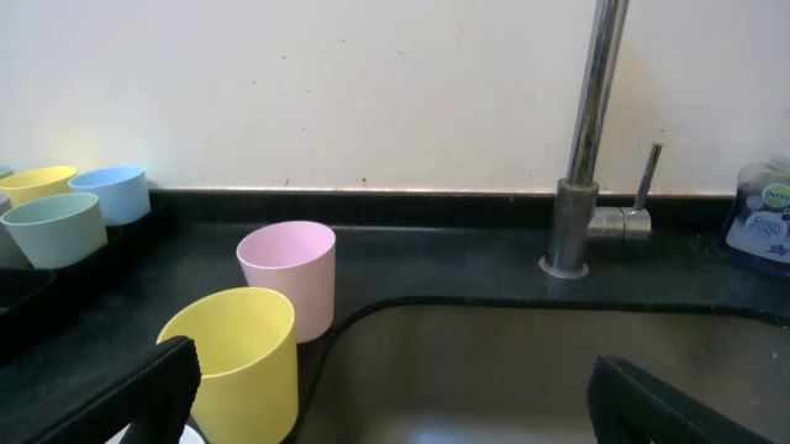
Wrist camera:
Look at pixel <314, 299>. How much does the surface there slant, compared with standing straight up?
7°

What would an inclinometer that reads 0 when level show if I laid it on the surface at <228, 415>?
88°

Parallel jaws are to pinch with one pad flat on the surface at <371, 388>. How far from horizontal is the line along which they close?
88°

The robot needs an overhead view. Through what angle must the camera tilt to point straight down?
63°

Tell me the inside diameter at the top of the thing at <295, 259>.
2.6 inches

